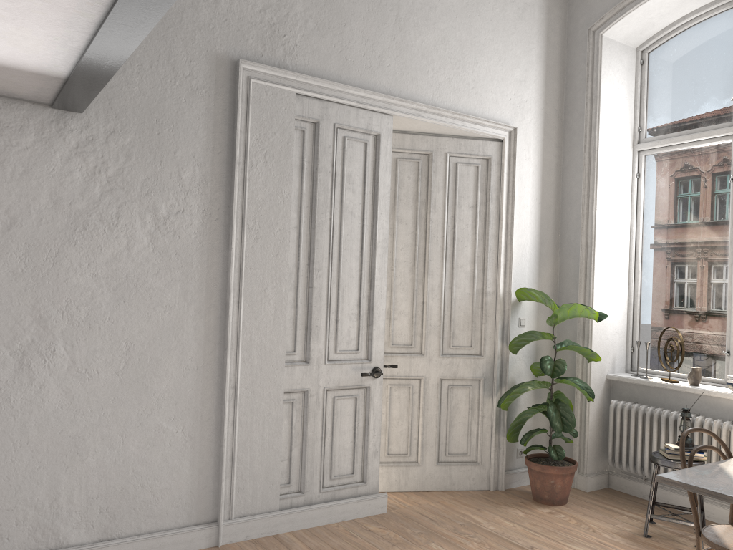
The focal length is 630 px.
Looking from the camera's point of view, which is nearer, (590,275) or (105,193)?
(105,193)

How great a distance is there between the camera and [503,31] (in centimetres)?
510

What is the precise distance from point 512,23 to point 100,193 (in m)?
3.53

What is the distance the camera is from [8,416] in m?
3.22

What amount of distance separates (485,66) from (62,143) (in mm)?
3179

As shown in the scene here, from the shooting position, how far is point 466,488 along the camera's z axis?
5045 mm

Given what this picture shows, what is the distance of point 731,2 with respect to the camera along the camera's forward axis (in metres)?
4.83

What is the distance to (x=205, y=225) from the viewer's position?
377 cm

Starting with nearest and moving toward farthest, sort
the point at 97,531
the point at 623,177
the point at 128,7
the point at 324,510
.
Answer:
the point at 128,7, the point at 97,531, the point at 324,510, the point at 623,177

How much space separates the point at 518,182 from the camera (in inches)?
205

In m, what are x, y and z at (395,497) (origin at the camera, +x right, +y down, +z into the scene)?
(0.22, 1.65, 4.82)

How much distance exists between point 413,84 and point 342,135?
0.72 meters

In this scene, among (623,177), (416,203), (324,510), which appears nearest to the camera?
(324,510)

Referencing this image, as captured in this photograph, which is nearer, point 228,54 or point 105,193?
point 105,193

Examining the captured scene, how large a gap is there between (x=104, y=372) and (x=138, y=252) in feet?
2.24

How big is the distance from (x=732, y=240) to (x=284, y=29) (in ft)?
11.8

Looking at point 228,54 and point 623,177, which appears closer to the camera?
point 228,54

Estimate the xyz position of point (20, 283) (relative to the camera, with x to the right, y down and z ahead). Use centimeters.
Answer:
(-177, 2, 324)

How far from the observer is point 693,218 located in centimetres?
503

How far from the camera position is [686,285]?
506cm

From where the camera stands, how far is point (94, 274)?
343 cm

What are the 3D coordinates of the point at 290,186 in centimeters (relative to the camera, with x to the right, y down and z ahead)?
(-48, -60, 408)

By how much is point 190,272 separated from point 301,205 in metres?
0.87
